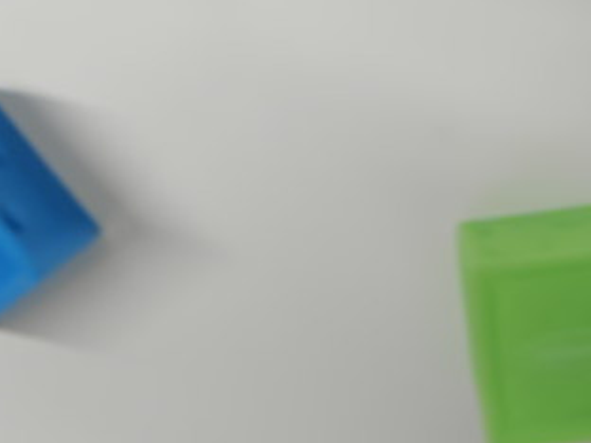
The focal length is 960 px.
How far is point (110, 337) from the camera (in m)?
0.306
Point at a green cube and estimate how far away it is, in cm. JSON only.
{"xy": [571, 290], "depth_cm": 24.9}
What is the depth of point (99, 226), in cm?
29.6
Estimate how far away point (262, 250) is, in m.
0.298
